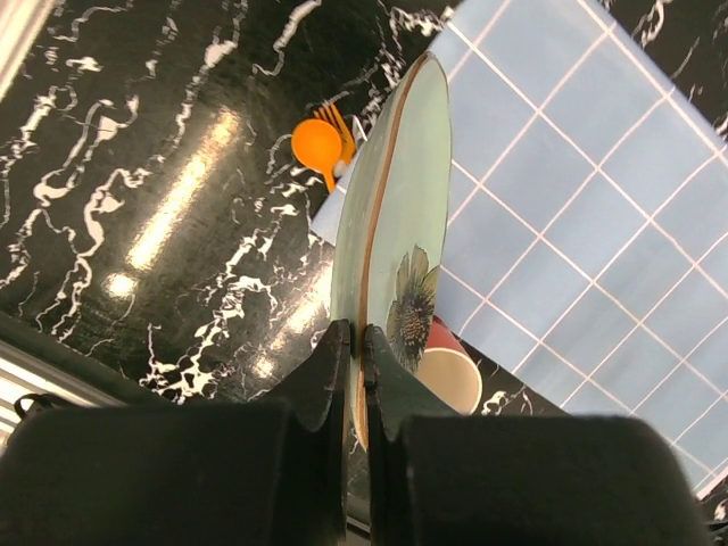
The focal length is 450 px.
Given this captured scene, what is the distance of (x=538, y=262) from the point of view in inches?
17.42

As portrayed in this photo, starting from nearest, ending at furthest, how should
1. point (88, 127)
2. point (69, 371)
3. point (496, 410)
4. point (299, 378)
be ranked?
point (299, 378) < point (88, 127) < point (69, 371) < point (496, 410)

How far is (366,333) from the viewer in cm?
14.3

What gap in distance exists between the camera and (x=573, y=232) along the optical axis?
1.435ft

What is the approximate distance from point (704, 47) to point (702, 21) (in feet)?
0.072

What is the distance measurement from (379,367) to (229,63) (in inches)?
13.33

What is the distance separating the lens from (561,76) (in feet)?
1.278

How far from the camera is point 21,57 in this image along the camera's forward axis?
13.30 inches

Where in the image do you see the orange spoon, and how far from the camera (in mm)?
(315,143), 370 mm

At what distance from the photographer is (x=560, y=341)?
1.557ft

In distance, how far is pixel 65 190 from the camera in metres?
0.371

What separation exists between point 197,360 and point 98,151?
20.6 cm

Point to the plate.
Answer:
[394,205]

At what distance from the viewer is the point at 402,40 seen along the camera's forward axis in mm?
366

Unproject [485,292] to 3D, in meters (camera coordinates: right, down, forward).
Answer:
(0.120, 0.016, 0.446)

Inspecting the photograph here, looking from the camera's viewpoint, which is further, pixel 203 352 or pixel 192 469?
pixel 203 352

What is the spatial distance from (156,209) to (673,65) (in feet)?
1.585

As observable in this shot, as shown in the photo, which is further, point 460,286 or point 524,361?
point 524,361

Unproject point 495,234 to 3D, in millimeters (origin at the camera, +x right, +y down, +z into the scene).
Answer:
(125, -41, 428)
